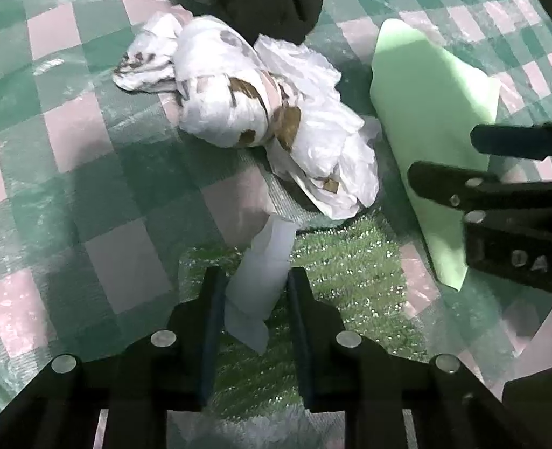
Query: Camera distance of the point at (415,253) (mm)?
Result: 165 mm.
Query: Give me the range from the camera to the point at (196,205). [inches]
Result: The depth is 6 in.
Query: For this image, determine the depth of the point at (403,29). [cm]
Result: Roughly 19 cm from the viewpoint.
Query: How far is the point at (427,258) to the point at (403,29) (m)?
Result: Close to 0.16 m.
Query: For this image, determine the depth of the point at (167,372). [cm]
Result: Approximately 7 cm.
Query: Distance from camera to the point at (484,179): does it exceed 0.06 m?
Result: Yep.
